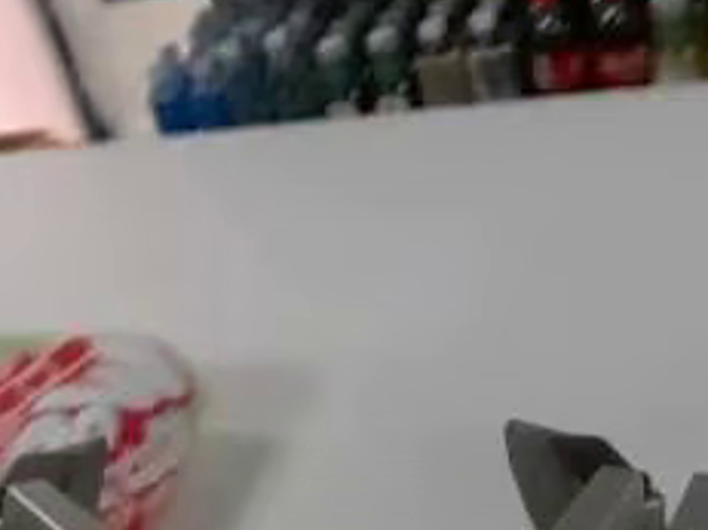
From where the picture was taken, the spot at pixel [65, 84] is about 234cm away.
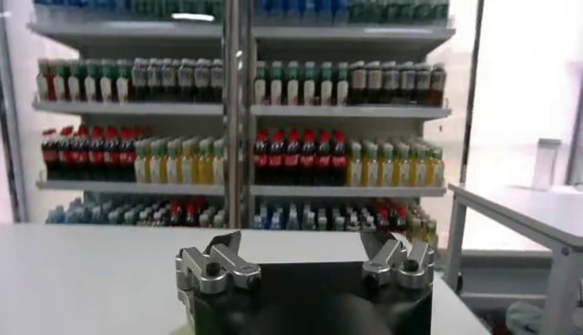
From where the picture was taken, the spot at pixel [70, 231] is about 63cm away.
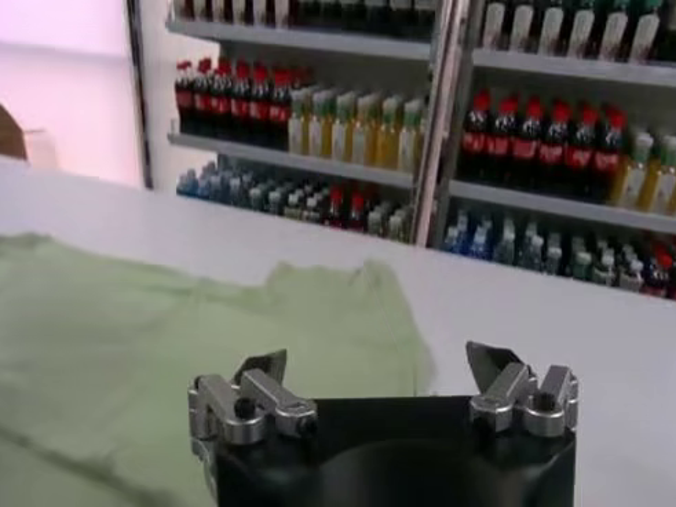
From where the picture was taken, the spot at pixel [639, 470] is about 33cm away.
